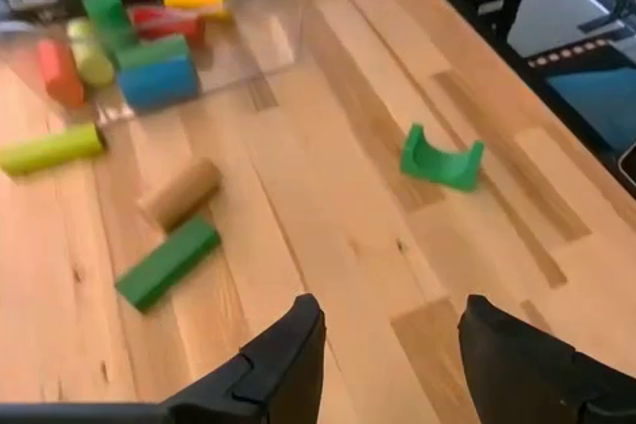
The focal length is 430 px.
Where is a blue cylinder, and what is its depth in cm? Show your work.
Position in the image: (158, 84)
Edge pixels: (123, 93), (196, 75)
Apparent size = sqrt((196 - 123)**2 + (93 - 75)**2) = 75 px
Real size ~ 6.2 cm
Depth = focal length * real size / apparent size = 430 * 6.2 / 75 = 35.5 cm
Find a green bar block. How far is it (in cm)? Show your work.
Position in the image: (170, 262)
Edge pixels: (128, 299), (208, 225)
Apparent size = sqrt((208 - 128)**2 + (299 - 225)**2) = 109 px
Real size ~ 7.2 cm
Depth = focal length * real size / apparent size = 430 * 7.2 / 109 = 28.4 cm
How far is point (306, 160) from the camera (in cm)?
36.2
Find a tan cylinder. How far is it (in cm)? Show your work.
Position in the image: (174, 199)
Edge pixels: (149, 217), (218, 169)
Apparent size = sqrt((218 - 149)**2 + (217 - 169)**2) = 84 px
Real size ~ 6.2 cm
Depth = focal length * real size / apparent size = 430 * 6.2 / 84 = 31.7 cm
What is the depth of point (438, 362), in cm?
27.8
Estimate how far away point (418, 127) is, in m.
0.342
